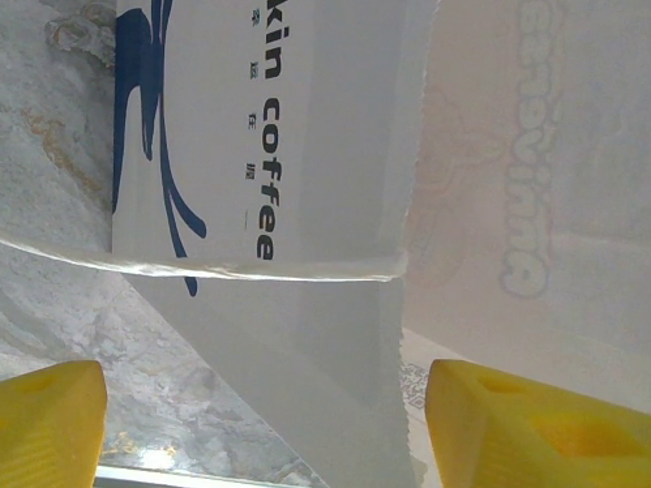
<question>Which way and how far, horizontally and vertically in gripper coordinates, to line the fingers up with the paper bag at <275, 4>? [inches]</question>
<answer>0.1 inches right, 2.3 inches up</answer>
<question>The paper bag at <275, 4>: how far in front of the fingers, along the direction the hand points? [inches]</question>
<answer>3.5 inches</answer>
